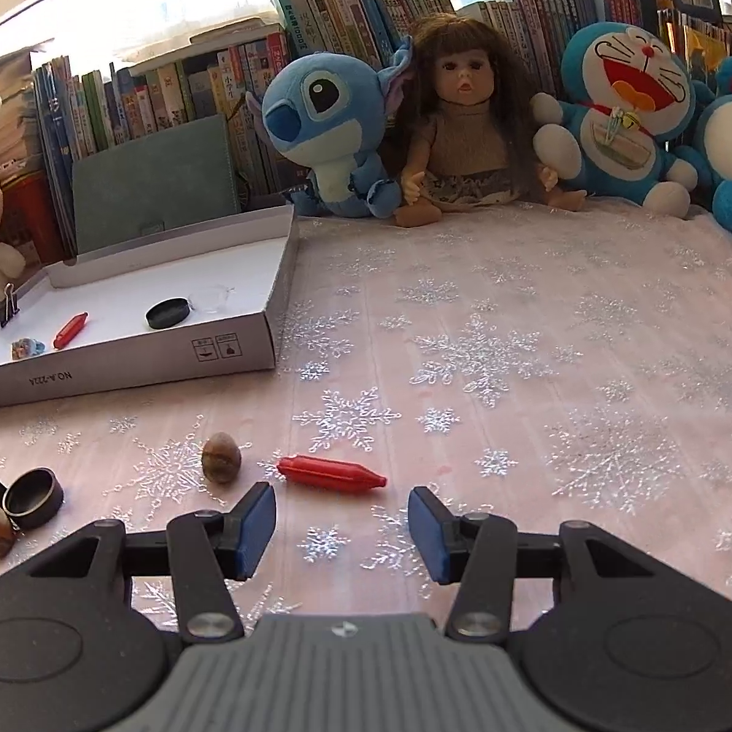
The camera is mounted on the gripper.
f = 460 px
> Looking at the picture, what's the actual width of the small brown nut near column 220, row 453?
Roughly 1.8 cm.
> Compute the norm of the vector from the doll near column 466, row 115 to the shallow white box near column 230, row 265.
Roughly 29.3 cm.
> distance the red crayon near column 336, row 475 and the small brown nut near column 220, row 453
Roughly 5.1 cm.
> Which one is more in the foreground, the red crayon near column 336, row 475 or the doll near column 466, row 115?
The red crayon.
